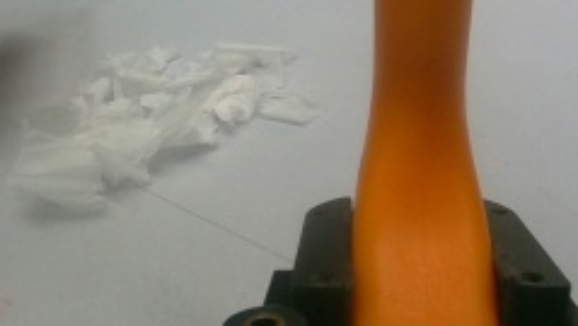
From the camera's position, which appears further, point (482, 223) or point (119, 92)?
point (119, 92)

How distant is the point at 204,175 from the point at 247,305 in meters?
0.10

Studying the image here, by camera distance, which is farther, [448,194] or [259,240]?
[259,240]

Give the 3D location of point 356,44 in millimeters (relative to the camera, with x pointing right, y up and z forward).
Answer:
(47, 79, 361)

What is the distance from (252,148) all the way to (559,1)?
8.74 inches

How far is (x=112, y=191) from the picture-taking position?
315 millimetres

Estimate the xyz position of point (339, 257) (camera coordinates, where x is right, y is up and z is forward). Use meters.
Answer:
(0.008, -0.015, 0.083)

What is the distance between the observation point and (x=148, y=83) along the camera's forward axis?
14.31 inches

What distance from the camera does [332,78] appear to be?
338mm

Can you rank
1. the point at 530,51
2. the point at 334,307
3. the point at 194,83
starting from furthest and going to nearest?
the point at 194,83
the point at 530,51
the point at 334,307

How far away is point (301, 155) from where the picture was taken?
0.29 metres

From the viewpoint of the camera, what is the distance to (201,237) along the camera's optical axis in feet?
0.88

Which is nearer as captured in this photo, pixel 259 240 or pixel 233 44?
pixel 259 240

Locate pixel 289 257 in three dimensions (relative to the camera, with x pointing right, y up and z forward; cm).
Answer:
(0.1, -4.4, 24.4)

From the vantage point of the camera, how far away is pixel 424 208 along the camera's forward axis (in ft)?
0.28

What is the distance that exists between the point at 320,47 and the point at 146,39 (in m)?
0.15

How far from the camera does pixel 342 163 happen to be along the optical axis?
280 millimetres

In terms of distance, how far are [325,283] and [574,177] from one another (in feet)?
0.66

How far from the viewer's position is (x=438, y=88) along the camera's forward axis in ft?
0.33

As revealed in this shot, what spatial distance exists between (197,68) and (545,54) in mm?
229

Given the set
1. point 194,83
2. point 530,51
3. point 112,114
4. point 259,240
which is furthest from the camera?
point 194,83

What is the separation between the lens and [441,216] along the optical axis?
8.4 cm

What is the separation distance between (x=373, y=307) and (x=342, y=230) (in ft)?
0.06
